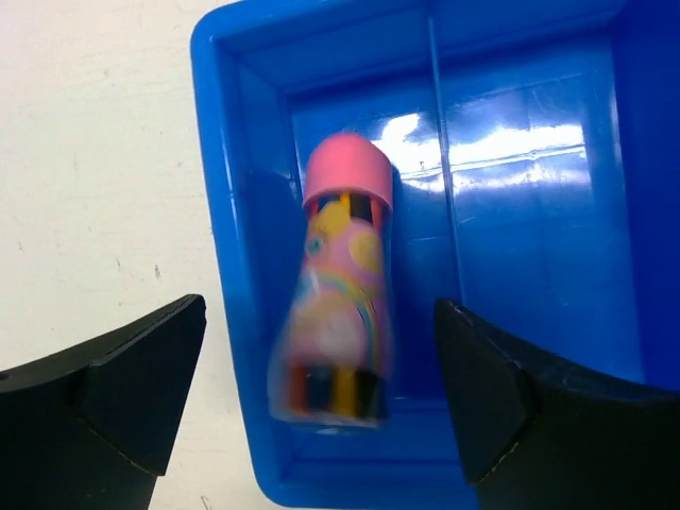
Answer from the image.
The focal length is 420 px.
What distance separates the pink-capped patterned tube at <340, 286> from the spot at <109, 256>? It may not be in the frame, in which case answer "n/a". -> About 0.198 m
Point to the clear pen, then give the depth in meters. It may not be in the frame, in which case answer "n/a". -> n/a
